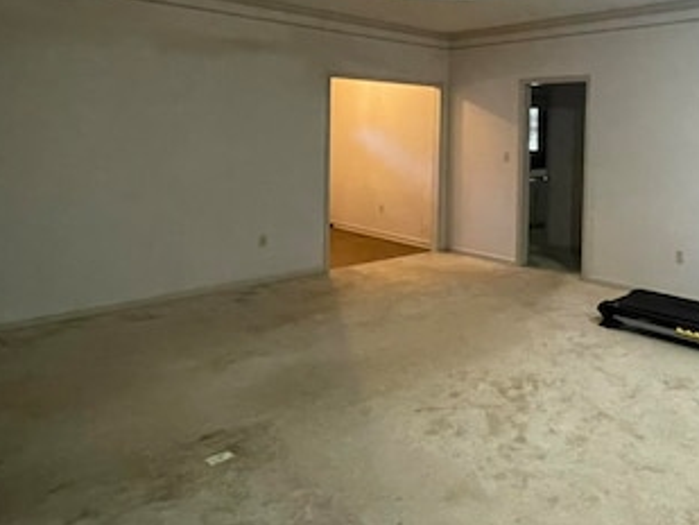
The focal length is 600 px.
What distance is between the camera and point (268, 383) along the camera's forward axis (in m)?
3.65

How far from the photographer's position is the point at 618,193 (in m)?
4.92

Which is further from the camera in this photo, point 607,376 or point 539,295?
point 539,295

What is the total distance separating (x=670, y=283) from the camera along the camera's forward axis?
15.3ft

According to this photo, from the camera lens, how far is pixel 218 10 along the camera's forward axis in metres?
5.05

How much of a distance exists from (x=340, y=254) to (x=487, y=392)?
401cm

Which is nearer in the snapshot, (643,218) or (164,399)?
(164,399)

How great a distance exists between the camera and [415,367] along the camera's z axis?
368cm

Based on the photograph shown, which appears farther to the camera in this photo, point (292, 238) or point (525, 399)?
point (292, 238)

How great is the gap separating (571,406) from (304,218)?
344 centimetres

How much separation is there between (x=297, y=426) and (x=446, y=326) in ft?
5.05

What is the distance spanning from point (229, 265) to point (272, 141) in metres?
1.14

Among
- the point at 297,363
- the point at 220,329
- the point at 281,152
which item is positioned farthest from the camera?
the point at 281,152

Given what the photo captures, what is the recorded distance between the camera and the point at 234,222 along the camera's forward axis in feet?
18.2

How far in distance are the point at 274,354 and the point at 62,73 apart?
8.27 ft

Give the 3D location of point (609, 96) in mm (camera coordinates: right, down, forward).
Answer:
(2321, -1470, 4815)

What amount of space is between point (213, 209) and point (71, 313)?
1.21 meters

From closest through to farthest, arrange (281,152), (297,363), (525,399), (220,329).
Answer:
1. (525,399)
2. (297,363)
3. (220,329)
4. (281,152)

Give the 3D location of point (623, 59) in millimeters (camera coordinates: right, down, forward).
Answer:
(2393, -1761, 4647)

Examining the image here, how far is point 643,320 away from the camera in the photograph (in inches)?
155

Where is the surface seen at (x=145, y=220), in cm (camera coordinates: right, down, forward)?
(-149, -39, 515)

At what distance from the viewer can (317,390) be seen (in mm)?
3508

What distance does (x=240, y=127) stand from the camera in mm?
5398
